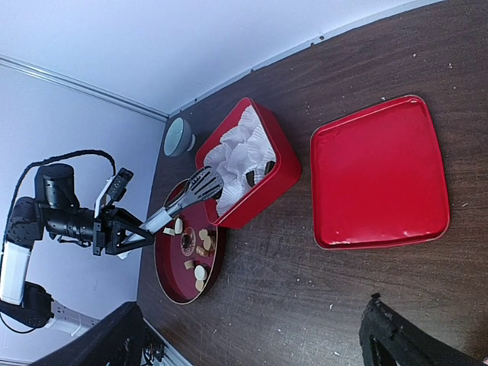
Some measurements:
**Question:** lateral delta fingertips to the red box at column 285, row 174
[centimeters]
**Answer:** Right by 5.4cm.

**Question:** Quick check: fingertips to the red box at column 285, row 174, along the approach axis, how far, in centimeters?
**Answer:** 29.5cm.

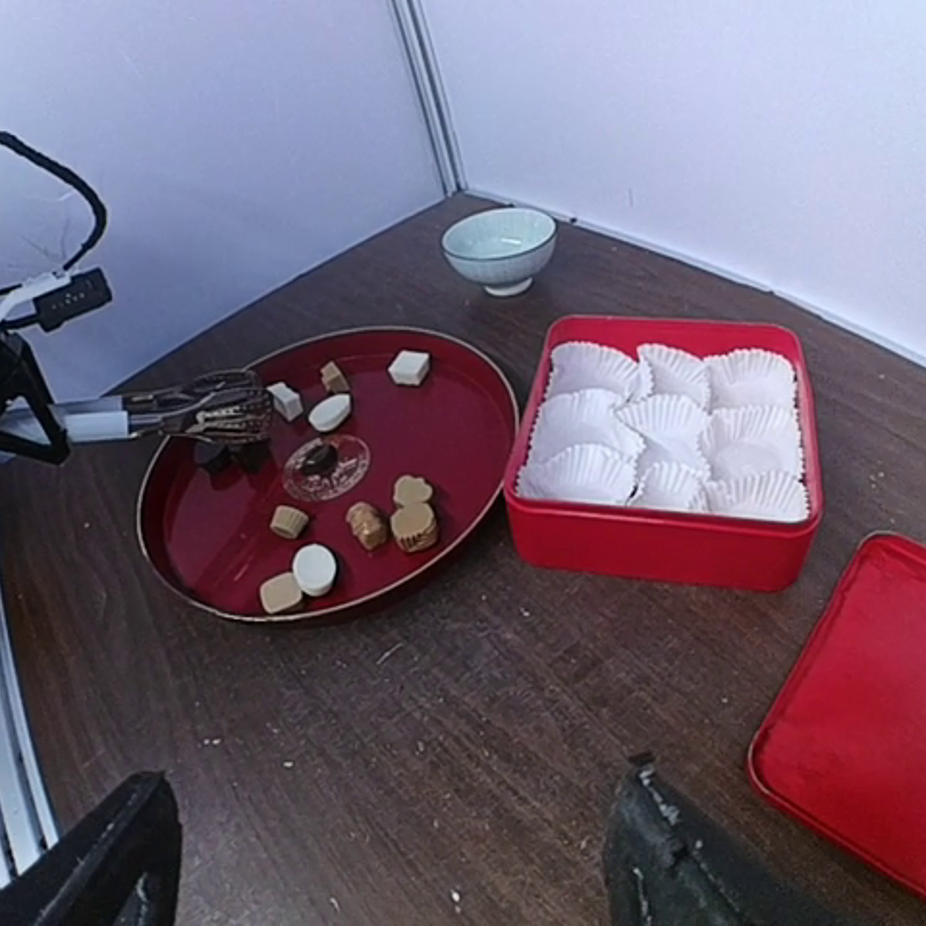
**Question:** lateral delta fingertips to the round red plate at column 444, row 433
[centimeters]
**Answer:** Right by 4.6cm.

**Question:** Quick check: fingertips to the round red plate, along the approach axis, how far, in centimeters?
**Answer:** 39.7cm.

